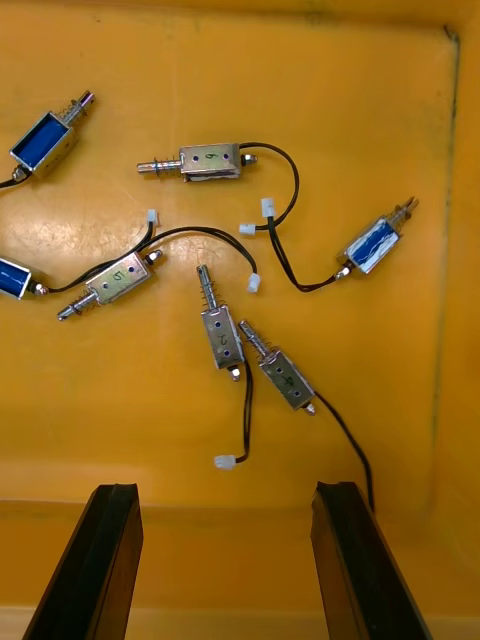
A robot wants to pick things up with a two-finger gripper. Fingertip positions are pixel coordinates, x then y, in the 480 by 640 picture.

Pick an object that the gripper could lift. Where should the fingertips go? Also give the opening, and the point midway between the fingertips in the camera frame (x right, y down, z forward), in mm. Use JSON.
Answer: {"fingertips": [[338, 212], [349, 301]], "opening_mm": 47, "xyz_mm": [60, -28, 207]}

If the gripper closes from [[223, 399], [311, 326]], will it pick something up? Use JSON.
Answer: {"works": true}

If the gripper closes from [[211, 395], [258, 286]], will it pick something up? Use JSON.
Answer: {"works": false, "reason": "slips"}

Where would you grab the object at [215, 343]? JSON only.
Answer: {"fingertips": [[175, 341], [339, 370]]}

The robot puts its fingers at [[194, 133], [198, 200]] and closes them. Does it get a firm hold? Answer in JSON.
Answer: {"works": true}

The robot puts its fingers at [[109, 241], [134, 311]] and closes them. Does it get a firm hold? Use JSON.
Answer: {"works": true}

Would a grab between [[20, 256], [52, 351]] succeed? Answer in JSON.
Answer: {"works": false, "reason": "misses"}

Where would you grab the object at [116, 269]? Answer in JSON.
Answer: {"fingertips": [[118, 237], [133, 307]]}

